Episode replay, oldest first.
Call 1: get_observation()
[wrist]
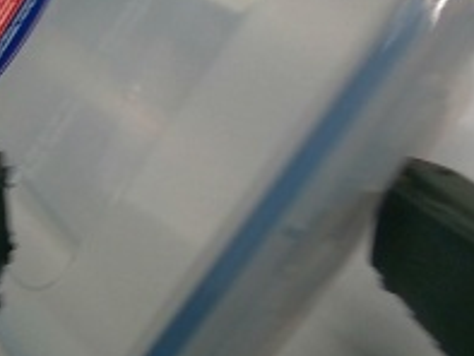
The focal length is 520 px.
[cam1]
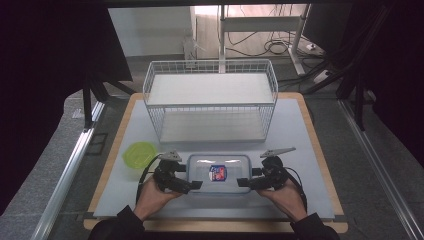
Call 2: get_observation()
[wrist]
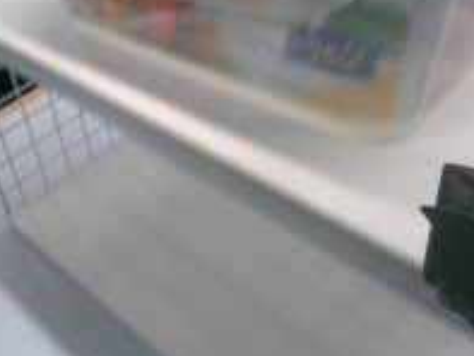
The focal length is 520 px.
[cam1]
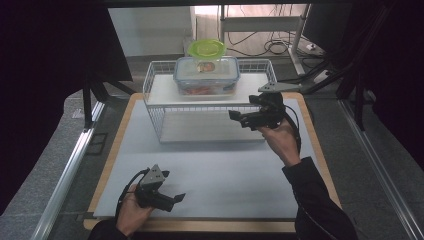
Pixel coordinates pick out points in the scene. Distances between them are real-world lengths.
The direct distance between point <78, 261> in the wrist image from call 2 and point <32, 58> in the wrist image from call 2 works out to 19.3 centimeters.
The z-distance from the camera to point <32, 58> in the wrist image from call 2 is 22.2 centimeters.
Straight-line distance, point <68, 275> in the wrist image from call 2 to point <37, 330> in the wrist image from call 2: 4.3 centimeters.
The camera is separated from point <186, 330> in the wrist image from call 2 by 33.6 centimeters.
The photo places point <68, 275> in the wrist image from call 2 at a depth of 36.8 centimeters.
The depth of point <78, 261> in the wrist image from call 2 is 37.4 centimeters.
